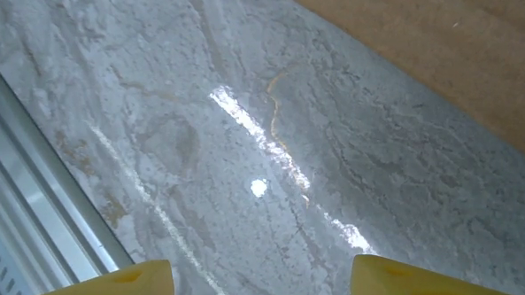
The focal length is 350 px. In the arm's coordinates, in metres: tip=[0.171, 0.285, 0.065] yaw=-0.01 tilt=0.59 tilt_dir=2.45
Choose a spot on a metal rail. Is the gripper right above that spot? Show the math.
Metal rail: pixel (9, 195)
Going straight down, the gripper lands at: (320, 220)
Error right in the picture: about -0.230 m
Error up in the picture: about -0.011 m (measured parallel to the ground, though from here the point appears above the landing spot)
Picture right, in the arm's axes = (cos(yaw), sin(yaw)) = (cos(-0.01), sin(-0.01)) = (1.000, -0.010)
Picture up, in the arm's axes = (-sin(yaw), cos(yaw)) = (0.010, 1.000)
Move = error right * picture right + error up * picture up = -0.230 * (1.000, -0.010) + (-0.011) * (0.010, 1.000) = (-0.230, -0.009) m
Target = tip + move = (0.171, 0.285) + (-0.230, -0.009) = (-0.059, 0.276) m
Length of the move = sqrt((-0.230)^2 + (-0.009)^2) = 0.230 m
Lined up (within 0.02 m)? 0.230 >= 0.02, so no
